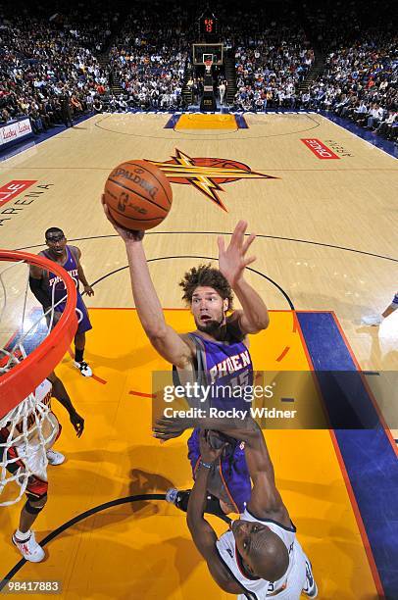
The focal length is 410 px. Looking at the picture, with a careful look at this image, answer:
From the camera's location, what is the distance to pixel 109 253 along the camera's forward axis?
22.5 ft

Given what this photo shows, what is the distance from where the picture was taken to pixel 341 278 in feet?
19.9

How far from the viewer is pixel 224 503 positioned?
2.68m

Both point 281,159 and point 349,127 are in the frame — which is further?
point 349,127

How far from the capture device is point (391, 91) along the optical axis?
55.0 ft

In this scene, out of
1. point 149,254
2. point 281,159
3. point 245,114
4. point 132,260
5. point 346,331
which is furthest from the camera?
point 245,114

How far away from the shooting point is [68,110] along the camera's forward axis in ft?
53.5

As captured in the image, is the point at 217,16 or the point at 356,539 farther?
the point at 217,16

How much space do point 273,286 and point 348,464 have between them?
292 cm

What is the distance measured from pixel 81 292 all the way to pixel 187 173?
253 inches

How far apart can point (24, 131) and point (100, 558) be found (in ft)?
49.5

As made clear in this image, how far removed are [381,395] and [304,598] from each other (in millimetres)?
2078

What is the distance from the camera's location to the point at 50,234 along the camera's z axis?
148 inches

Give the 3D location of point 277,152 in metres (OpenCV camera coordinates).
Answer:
(2.46, -4.60, 12.91)

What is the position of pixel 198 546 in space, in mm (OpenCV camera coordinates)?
(-3, 1406, 2359)

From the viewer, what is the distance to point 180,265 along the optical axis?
6.44 metres

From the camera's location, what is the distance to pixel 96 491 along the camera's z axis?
3.14 metres

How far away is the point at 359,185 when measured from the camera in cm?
991

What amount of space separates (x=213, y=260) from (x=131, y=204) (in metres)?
4.48

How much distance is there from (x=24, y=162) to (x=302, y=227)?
855cm

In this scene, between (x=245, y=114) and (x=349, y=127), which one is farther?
(x=245, y=114)

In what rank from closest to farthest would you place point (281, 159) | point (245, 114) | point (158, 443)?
point (158, 443)
point (281, 159)
point (245, 114)

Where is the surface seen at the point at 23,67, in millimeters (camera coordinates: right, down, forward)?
(-8262, -10931, 19422)
